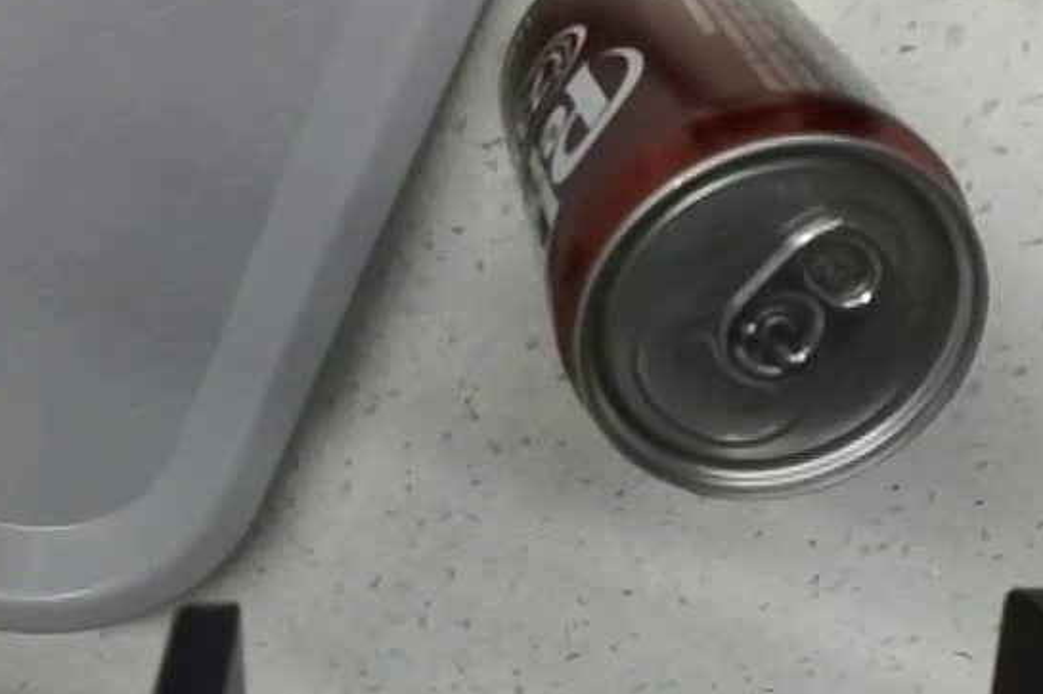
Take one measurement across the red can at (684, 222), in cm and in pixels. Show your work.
True span ≈ 5.1 cm
Edges: (546, 257), (940, 158)
Apparent span = √((940 - 546)² + (257 - 158)²) = 406 px
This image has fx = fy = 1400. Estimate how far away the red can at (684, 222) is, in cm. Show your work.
Distance from the camera = focal length · true span / apparent span = 1400 · 5.1 / 406 = 17.6 cm
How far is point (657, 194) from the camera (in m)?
0.18
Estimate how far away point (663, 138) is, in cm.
18.0
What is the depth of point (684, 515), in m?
0.33
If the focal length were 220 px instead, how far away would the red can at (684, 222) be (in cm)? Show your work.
Distance from the camera = focal length · true span / apparent span = 220 · 5.1 / 406 = 2.8 cm
